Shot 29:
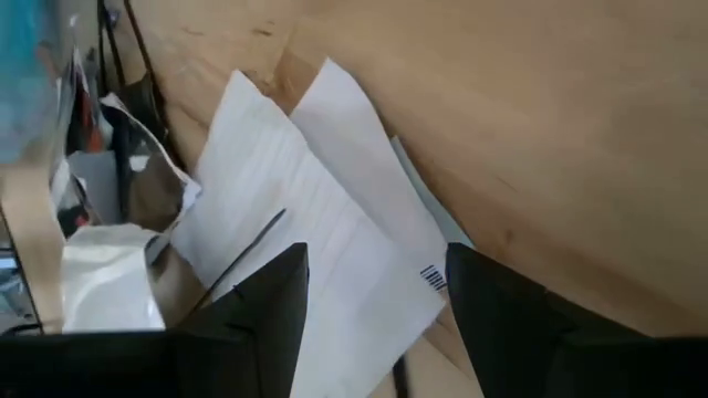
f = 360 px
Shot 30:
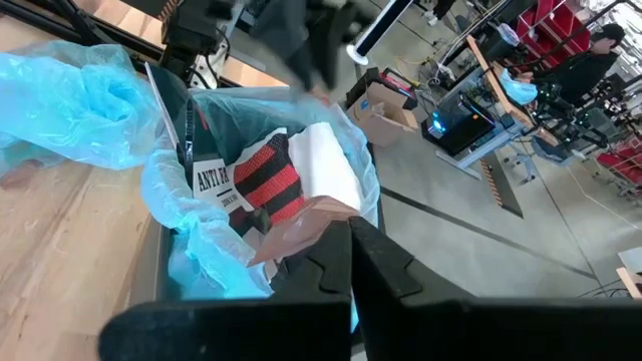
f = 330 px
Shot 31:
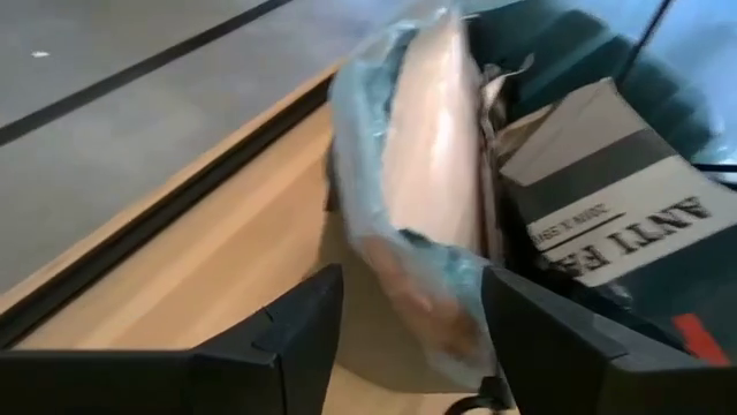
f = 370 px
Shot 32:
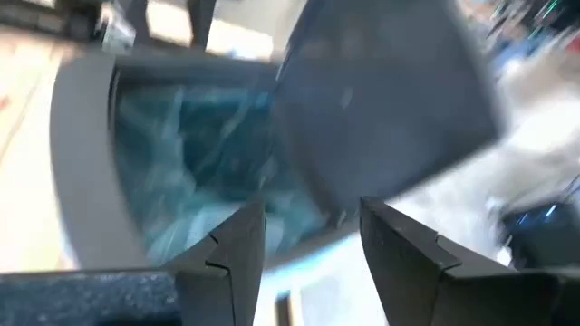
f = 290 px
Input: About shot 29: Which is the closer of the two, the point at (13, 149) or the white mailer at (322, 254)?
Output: the white mailer at (322, 254)
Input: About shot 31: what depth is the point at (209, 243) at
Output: 0.39 m
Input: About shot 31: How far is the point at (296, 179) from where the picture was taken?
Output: 0.46 m
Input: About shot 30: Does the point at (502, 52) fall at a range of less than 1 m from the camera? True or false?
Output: false
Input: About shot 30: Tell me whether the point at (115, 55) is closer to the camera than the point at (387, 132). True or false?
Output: true
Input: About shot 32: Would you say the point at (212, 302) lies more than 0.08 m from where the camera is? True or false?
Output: false
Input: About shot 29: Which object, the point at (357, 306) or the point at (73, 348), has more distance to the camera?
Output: the point at (357, 306)
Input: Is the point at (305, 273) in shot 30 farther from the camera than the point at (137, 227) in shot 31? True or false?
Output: false
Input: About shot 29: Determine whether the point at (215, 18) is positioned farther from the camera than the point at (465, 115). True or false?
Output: true
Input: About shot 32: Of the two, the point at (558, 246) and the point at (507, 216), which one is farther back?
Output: the point at (507, 216)
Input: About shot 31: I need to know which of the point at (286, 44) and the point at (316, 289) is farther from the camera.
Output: the point at (286, 44)
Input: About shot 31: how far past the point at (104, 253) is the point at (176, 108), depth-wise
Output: 1.18 m
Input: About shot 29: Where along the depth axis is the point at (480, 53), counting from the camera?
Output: 0.11 m
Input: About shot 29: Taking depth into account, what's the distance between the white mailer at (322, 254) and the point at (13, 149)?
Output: 0.42 m
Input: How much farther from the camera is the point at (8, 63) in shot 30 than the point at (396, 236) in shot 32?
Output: 0.30 m
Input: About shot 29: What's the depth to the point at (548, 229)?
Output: 0.10 m
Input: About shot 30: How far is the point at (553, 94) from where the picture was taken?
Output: 2.82 m
